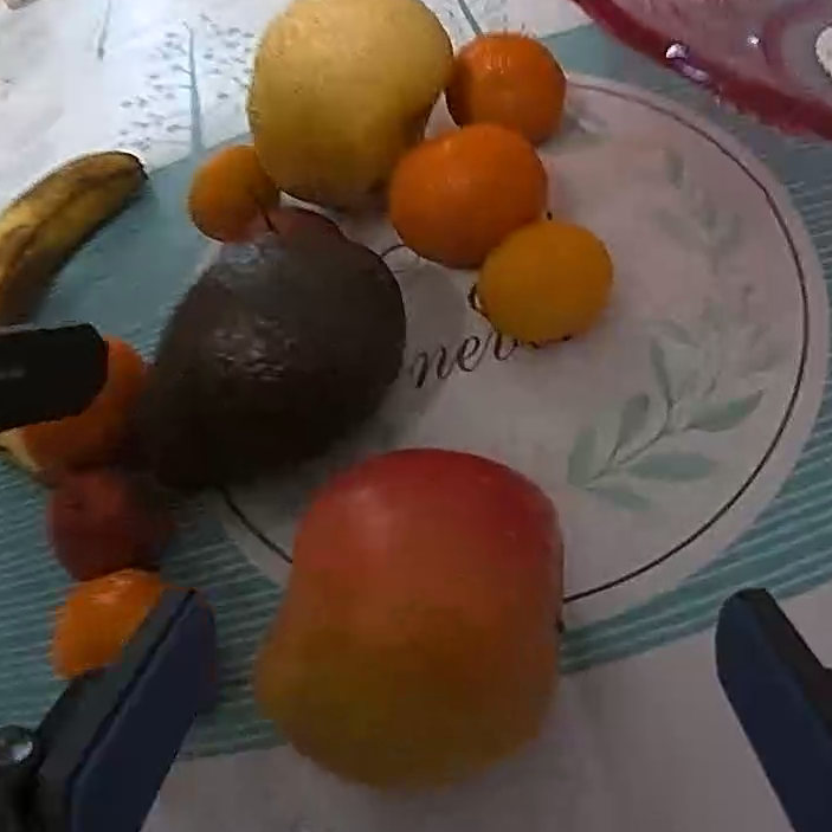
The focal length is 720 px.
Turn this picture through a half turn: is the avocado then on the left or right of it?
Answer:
right
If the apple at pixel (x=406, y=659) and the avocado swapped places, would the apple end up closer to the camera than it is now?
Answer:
no
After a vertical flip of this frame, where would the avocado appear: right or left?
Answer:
left
